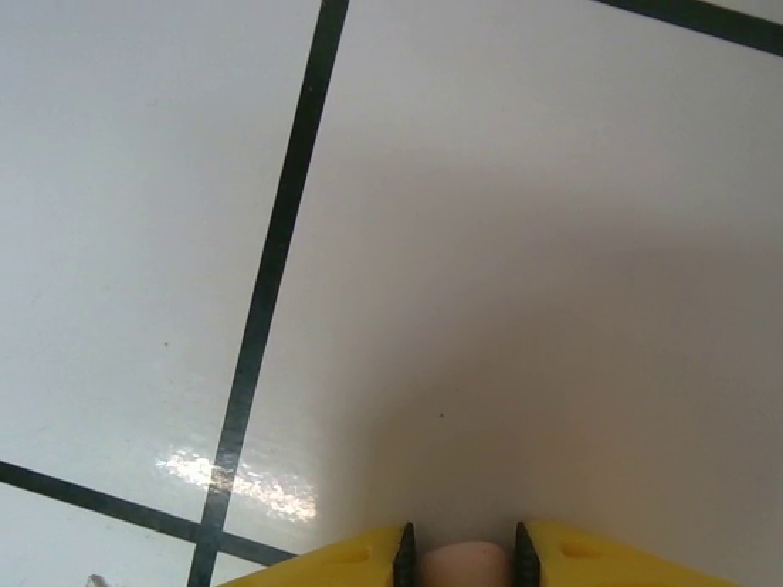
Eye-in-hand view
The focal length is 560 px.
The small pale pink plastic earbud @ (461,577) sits 0.4 centimetres from the gripper's fingertips.
